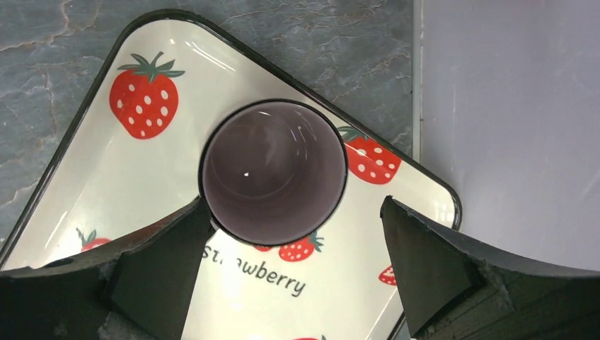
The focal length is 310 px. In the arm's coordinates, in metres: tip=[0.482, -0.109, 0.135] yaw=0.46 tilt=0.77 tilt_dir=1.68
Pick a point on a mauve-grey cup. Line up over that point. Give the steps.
Mauve-grey cup: at (274, 171)
Spot straight below the gripper: (254, 170)
Gap right in the image ≈ 0.015 m
Gap up in the image ≈ -0.002 m
Image right, in the arm's axes = (cos(yaw), sin(yaw)) = (cos(0.46), sin(0.46)) = (0.896, 0.444)
Image up, in the arm's axes = (-sin(yaw), cos(yaw)) = (-0.444, 0.896)
Move = gap right × image right + gap up × image up = 0.015 × (0.896, 0.444) + (-0.002) × (-0.444, 0.896) = (0.014, 0.005) m
Goal = tip + move = (0.482, -0.109) + (0.014, 0.005) = (0.496, -0.104) m
Distance to move = √(0.014² + 0.005²) = 0.015 m
Lined up before moving (within 0.02 m)? 0.015 < 0.02, so yes
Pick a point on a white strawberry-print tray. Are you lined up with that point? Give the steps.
White strawberry-print tray: at (307, 290)
Spot straight below the gripper: (254, 170)
Gap right in the image ≈ 0.051 m
Gap up in the image ≈ -0.126 m
Image right, in the arm's axes = (cos(yaw), sin(yaw)) = (cos(0.46), sin(0.46)) = (0.896, 0.444)
Image up, in the arm's axes = (-sin(yaw), cos(yaw)) = (-0.444, 0.896)
Move = gap right × image right + gap up × image up = 0.051 × (0.896, 0.444) + (-0.126) × (-0.444, 0.896) = (0.102, -0.090) m
Goal = tip + move = (0.482, -0.109) + (0.102, -0.090) = (0.584, -0.199) m
Distance to move = √(0.102² + (-0.090)²) = 0.136 m
Lined up (within 0.02 m)? 0.136 ≥ 0.02, so no
